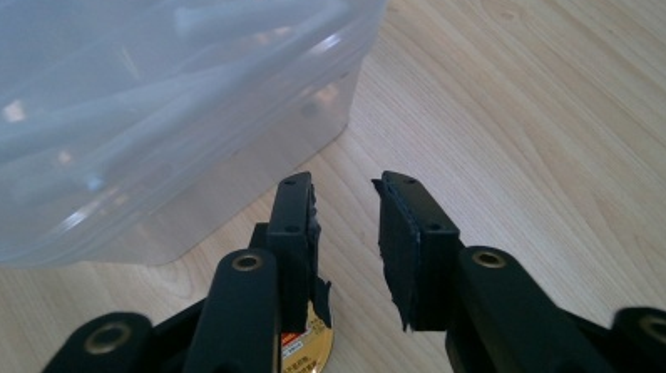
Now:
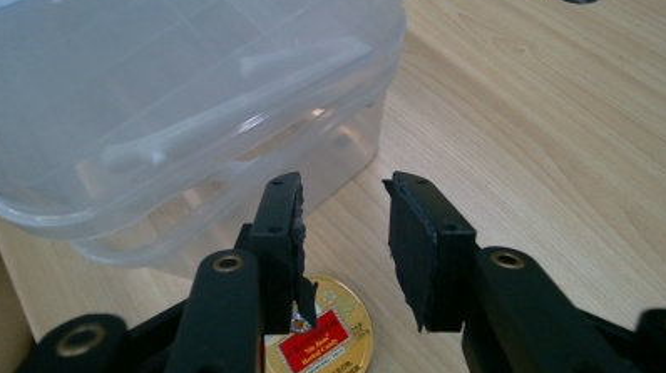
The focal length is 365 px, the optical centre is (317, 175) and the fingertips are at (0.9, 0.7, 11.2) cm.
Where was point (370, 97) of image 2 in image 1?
[345, 67]
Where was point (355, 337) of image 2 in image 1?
[314, 330]
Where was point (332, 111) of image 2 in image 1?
[300, 83]
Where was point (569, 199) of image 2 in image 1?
[544, 185]
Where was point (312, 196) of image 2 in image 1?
[273, 171]
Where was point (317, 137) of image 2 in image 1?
[282, 110]
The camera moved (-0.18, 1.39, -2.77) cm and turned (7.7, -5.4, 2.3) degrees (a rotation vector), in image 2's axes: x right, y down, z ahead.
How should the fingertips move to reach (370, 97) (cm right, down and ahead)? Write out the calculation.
Match in image 1: (345, 67)
Lens distortion: small
With the camera's turn undone = (345, 67) rotated by (-7.7, 5.4, -2.3) degrees = (375, 116)
Shift in y = 116 - 97 = 19 px
Pixels from centre = 116 - 175 = -59 px
Depth = (focal length * move down - pixels from centre * move ahead) / shift = (365 * 1.39 - (-59) * (-2.77)) / 19 = (507.35 - 163.43) / 19 = 343.92 / 19 = 18.1 cm
Right of the camera = (x - centre x) * depth / focal length = (370 - 317) * 18.1 / 365 = 2.6 cm
Down from the camera = (y - centre y) * depth / focal length = (97 - 175) * 18.1 / 365 = -3.9 cm
From the fingertips = (right, down, depth) - fingertips = (2.6, -3.9, 18.1) - (0.9, 0.7, 11.2) = (1.7, -4.6, 6.9) cm
Is that point where the fingertips would close? no
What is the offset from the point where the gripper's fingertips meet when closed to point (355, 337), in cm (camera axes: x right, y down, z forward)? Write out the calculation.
Match in image 1: (314, 330)
Lens distortion: small
With the camera's turn undone = (314, 330) rotated by (-7.7, 5.4, -2.3) degrees = (357, 392)
Shift in y = 392 - 337 = 55 px
Pixels from centre = 392 - 175 = 217 px
Depth = (focal length * move down - pixels from centre * move ahead) / shift = (365 * 1.39 - 217 * (-2.77)) / 55 = (507.35 - (-601.09)) / 55 = 1108.44 / 55 = 20.2 cm
Right of the camera = (x - centre x) * depth / focal length = (355 - 317) * 20.2 / 365 = 2.1 cm
Down from the camera = (y - centre y) * depth / focal length = (337 - 175) * 20.2 / 365 = 9.0 cm
From the fingertips = (right, down, depth) - fingertips = (2.1, 9.0, 20.2) - (0.9, 0.7, 11.2) = (1.2, 8.3, 9.0) cm
Is that point where the fingertips would close? no
